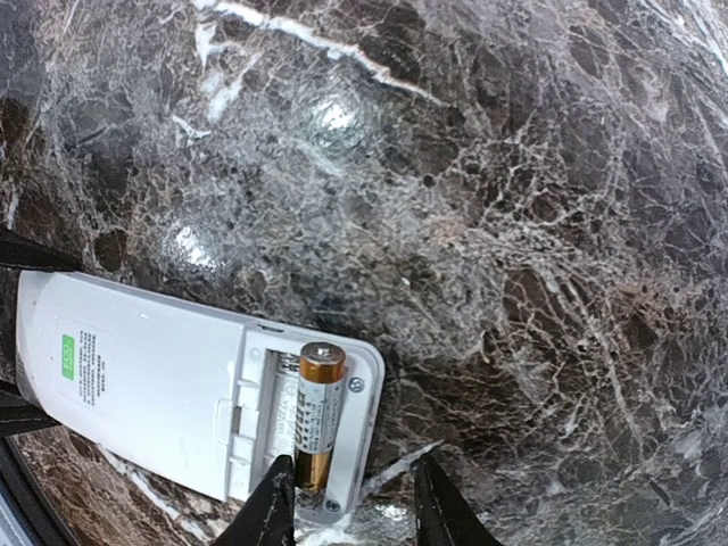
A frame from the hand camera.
Query: To get to the battery in this view, which way must the green sticker slide, left or right?
Result: right
Query: If we drive the gripper forward 4 cm, do the fingertips go past the point where they'd be even with the green sticker?
Result: Yes.
